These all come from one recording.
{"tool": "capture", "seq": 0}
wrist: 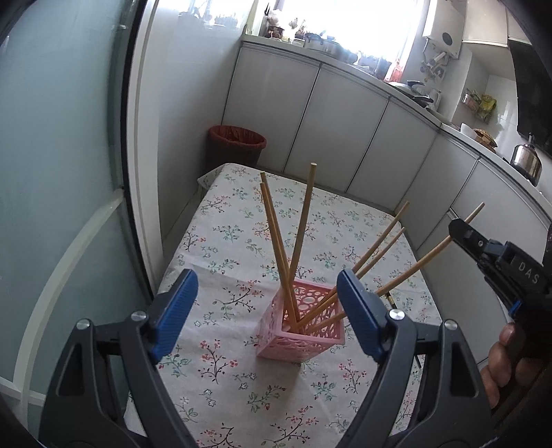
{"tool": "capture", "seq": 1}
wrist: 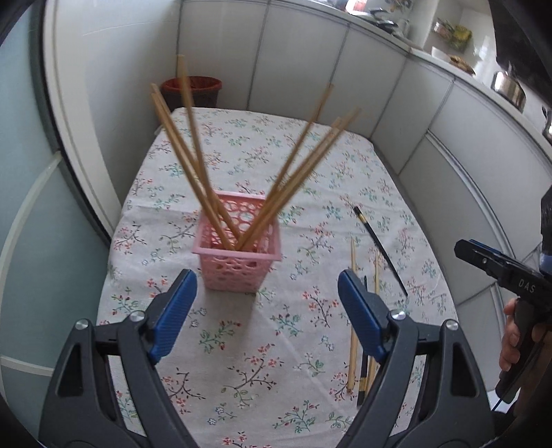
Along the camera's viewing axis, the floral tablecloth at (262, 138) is 47.3 centimeters out.
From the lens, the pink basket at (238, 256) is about 17.6 centimeters away.
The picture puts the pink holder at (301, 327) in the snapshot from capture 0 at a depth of 22.3 centimeters.
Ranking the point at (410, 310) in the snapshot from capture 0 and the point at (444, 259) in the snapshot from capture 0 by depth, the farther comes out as the point at (444, 259) in the snapshot from capture 0.
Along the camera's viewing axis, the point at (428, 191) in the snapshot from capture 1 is 76.7 centimeters out.
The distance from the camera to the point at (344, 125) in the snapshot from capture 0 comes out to 98.0 centimeters.
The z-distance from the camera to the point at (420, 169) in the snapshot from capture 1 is 81.0 centimeters.
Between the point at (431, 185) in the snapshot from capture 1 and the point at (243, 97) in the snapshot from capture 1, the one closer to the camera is the point at (431, 185) in the snapshot from capture 1.
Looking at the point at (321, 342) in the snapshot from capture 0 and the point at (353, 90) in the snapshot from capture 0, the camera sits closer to the point at (321, 342) in the snapshot from capture 0.
